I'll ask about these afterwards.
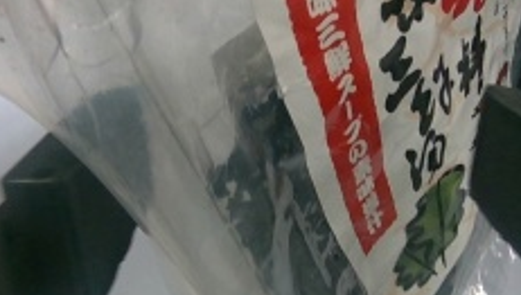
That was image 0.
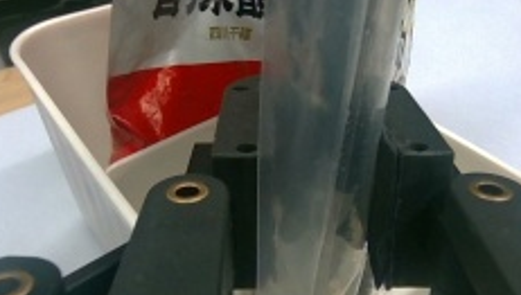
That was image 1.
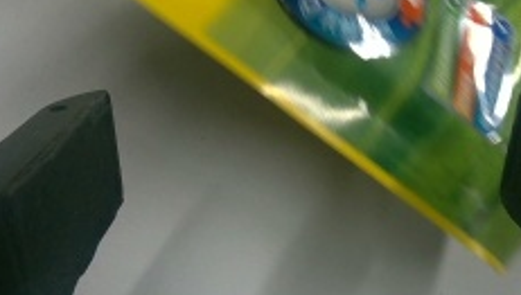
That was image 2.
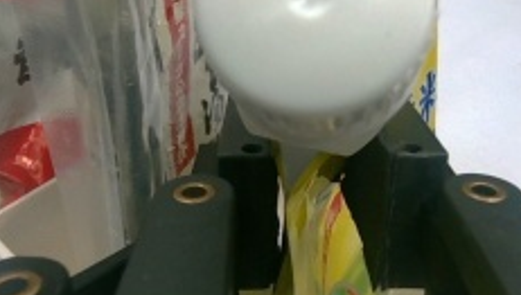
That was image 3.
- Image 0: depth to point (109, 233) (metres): 0.09
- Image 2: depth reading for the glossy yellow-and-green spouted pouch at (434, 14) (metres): 0.10
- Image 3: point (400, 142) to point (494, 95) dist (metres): 0.36
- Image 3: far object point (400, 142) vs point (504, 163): point (504, 163)
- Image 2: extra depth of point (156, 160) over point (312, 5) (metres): 0.05
